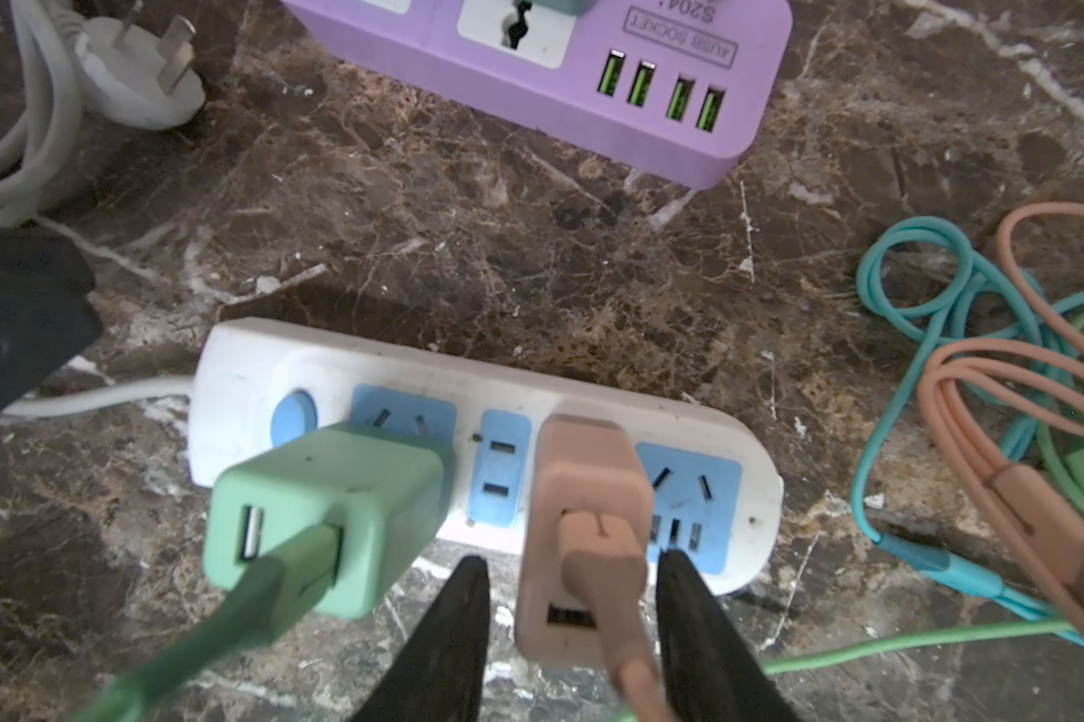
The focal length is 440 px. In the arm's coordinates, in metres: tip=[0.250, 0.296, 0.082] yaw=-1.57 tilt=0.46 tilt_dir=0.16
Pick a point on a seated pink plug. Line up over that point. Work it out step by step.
Seated pink plug: pixel (585, 480)
Spot straight below the gripper: (569, 576)
Gap right in the image ≈ 0.004 m
Gap up in the image ≈ 0.021 m
Image right, in the arm's axes = (cos(yaw), sin(yaw)) = (cos(-1.57), sin(-1.57)) = (0.001, -1.000)
Image up, in the arm's axes = (-sin(yaw), cos(yaw)) = (1.000, 0.001)
Move = gap right · image right + gap up · image up = 0.004 · (0.001, -1.000) + 0.021 · (1.000, 0.001) = (0.021, -0.004) m
Target = tip + move = (0.250, 0.296) + (0.021, -0.004) = (0.271, 0.292) m
Distance to move = √(0.021² + (-0.004)²) = 0.021 m
Lined up to begin with (within 0.02 m)? 0.021 ≥ 0.02, so no
